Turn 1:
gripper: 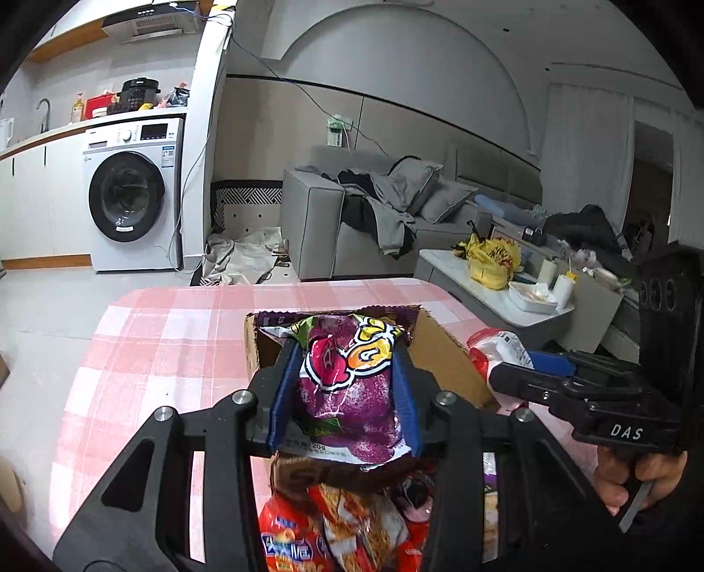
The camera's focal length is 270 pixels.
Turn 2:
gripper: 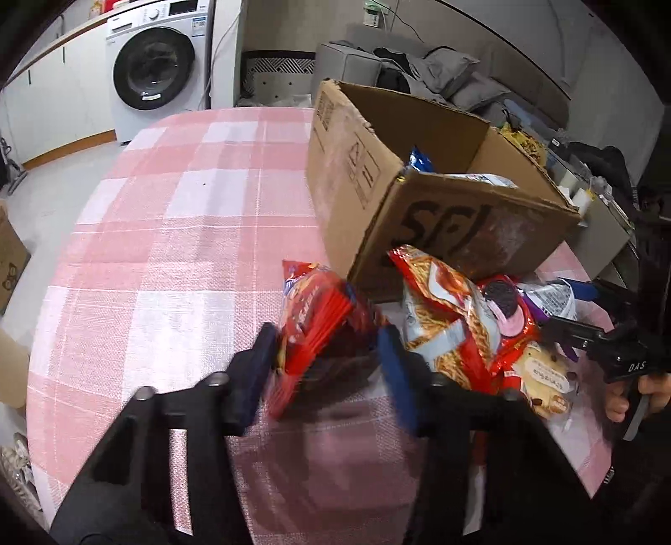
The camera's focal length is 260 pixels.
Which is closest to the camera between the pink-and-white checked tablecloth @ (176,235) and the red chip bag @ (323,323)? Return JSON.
{"value": "red chip bag"}

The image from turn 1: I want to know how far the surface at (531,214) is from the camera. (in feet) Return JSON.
{"value_ft": 9}

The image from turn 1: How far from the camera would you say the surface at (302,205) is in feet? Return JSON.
{"value_ft": 5}

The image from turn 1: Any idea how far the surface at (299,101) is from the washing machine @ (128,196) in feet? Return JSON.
{"value_ft": 6}

